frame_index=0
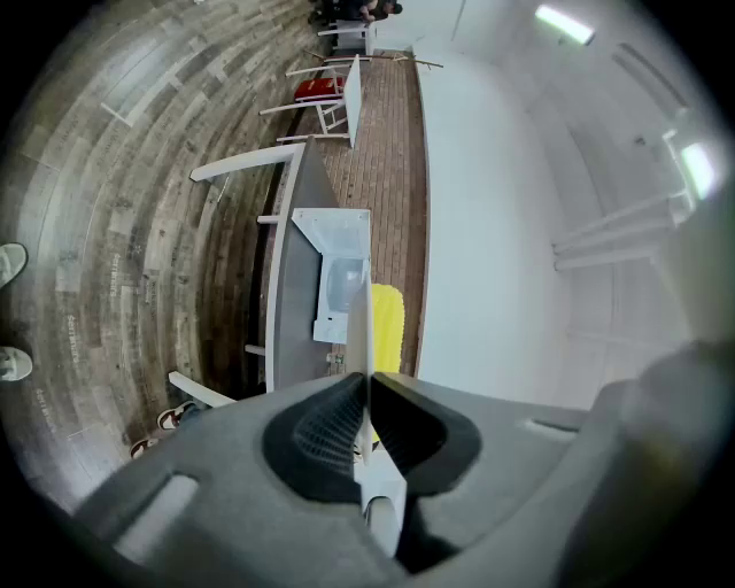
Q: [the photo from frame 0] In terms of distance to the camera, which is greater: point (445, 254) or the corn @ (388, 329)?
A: Point (445, 254).
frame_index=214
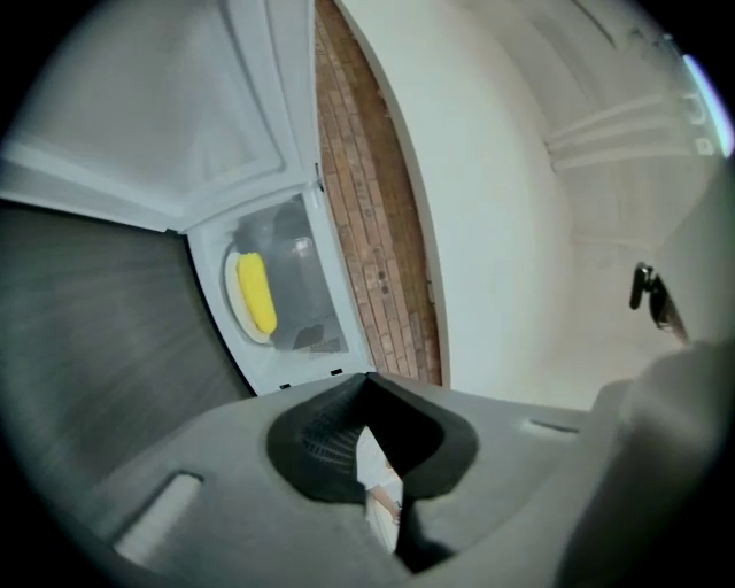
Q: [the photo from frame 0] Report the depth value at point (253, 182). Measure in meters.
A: Approximately 1.11 m.
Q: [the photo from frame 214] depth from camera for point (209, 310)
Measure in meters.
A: Approximately 0.23 m.
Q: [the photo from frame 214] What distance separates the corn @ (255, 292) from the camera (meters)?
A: Approximately 0.28 m.
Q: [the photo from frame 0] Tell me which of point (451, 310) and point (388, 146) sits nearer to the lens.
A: Point (451, 310).
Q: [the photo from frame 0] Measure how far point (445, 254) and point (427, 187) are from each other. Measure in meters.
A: Approximately 0.59 m.
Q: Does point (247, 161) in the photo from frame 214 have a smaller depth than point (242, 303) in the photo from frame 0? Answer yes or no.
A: Yes.
